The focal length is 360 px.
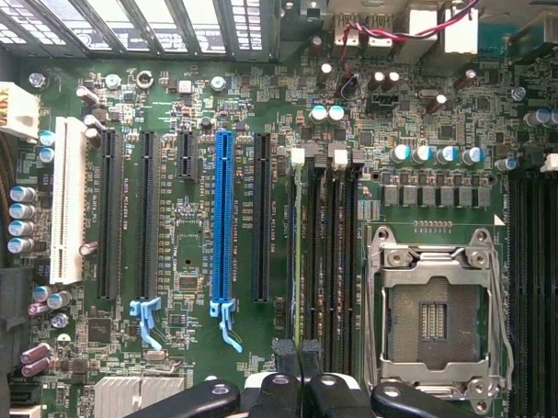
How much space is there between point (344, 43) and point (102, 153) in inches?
5.53

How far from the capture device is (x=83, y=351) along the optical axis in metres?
0.196

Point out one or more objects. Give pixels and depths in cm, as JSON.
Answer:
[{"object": "ram", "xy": [298, 267], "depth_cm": 19.7}, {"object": "empty CPU socket", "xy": [435, 313], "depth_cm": 20.0}]

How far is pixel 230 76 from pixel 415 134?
11.1 cm

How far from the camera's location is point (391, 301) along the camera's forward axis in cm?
19.9

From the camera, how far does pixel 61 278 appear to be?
0.184 m

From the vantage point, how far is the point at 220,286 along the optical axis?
19.4 cm

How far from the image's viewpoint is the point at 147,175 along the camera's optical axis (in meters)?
0.198

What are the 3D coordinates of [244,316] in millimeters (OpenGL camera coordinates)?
(-19, -60, -200)

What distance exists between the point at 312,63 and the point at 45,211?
17.1cm

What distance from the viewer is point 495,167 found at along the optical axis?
20.8 cm

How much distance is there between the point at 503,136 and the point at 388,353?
0.463 feet

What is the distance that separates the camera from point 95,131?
7.59 inches

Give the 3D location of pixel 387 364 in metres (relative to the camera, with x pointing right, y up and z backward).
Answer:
(0.060, -0.085, -0.196)

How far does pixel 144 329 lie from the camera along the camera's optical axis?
7.26 inches
